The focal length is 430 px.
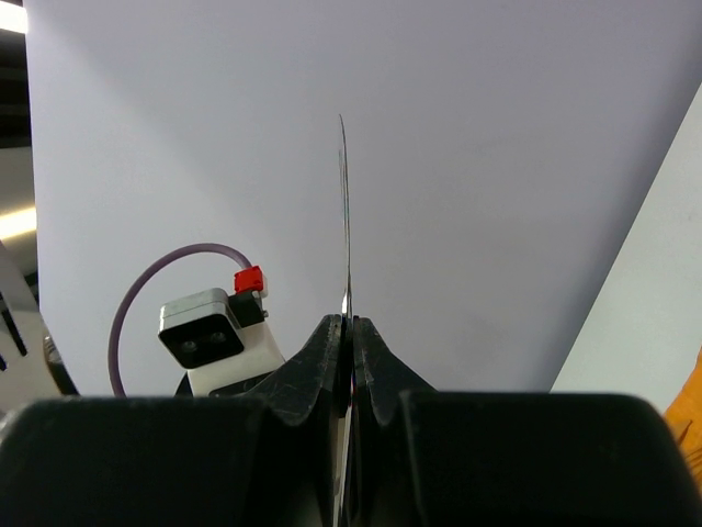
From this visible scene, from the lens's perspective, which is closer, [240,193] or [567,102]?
[567,102]

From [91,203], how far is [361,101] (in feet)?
1.584

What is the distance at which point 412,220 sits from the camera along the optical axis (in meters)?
0.664

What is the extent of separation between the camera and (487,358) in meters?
0.728

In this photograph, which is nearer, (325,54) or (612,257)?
(325,54)

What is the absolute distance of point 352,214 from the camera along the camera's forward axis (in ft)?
2.211

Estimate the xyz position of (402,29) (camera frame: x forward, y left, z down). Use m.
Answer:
(0.578, -0.074, -0.313)

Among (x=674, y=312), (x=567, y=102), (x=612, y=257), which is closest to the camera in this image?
(x=674, y=312)

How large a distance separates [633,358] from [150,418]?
0.617m

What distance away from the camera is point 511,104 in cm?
59.2

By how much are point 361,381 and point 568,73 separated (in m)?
0.629

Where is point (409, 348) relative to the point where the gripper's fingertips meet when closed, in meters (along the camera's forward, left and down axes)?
(0.592, -0.107, 0.128)

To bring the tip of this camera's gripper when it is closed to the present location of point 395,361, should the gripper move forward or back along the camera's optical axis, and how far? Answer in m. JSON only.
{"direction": "back", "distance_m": 0.051}

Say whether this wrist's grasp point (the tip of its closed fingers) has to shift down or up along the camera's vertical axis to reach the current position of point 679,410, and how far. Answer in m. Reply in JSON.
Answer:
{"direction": "down", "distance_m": 0.127}

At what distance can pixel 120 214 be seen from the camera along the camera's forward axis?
724 millimetres

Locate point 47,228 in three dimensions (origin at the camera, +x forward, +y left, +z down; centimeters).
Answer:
(75.3, 52.7, -5.8)

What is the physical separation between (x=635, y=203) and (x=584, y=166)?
0.093m

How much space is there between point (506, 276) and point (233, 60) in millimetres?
520

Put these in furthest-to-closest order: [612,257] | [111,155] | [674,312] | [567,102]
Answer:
[111,155] > [612,257] > [567,102] > [674,312]

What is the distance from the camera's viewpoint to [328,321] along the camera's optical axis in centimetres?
13.2

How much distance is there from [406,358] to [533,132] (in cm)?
41.0

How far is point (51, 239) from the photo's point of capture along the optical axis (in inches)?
29.87

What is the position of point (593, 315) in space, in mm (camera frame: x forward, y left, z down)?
(629, -362, 79)

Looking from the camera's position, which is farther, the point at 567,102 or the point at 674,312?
the point at 567,102

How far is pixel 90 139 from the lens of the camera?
0.686 meters

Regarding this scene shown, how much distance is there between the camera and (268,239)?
2.308 ft

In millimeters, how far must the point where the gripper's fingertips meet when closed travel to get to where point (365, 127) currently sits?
525
